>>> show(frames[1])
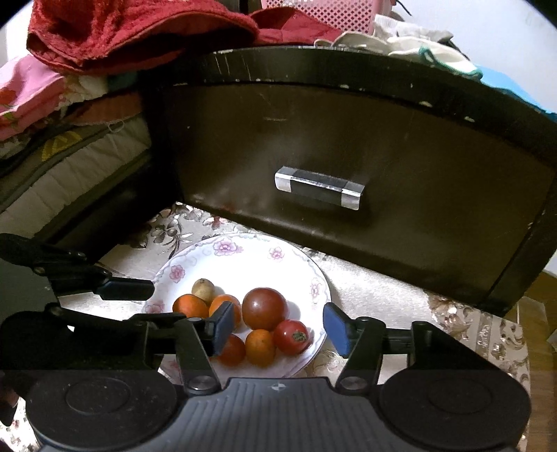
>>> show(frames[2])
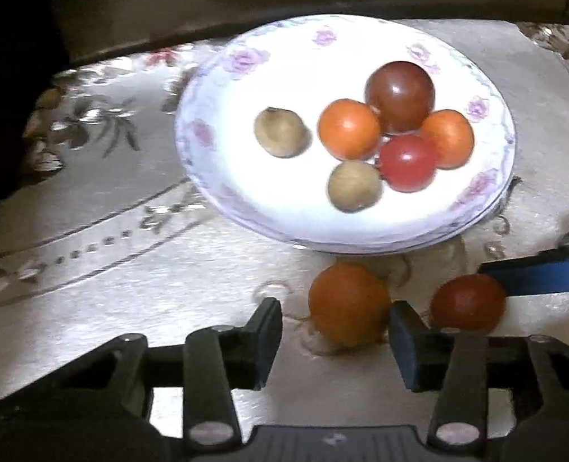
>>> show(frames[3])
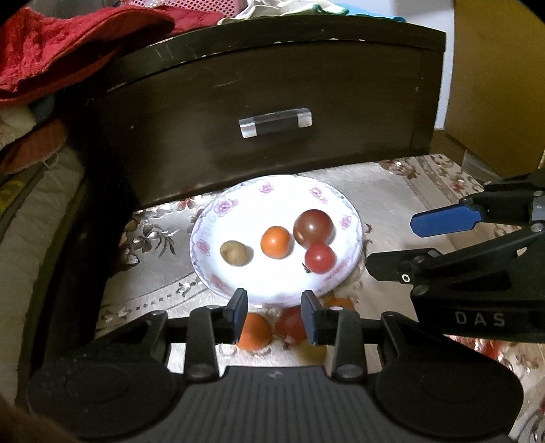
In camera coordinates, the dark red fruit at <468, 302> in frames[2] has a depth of 0.150 m.
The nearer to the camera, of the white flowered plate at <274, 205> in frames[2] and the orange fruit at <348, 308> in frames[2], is the orange fruit.
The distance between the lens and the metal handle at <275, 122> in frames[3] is 0.290 m.
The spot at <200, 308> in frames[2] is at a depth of 0.191 m.
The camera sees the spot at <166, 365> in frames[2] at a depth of 0.096 m.
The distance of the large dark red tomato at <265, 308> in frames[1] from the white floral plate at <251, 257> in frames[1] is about 0.092 m.
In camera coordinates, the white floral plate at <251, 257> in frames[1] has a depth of 0.295 m.
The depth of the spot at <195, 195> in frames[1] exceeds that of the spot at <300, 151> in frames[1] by 0.129 m.
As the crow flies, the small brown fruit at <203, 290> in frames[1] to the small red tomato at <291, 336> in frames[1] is 0.102 m.
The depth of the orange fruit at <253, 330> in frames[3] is 0.201 m.
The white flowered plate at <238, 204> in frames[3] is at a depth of 0.317 m.
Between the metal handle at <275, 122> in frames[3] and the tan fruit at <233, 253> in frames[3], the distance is 0.166 m.
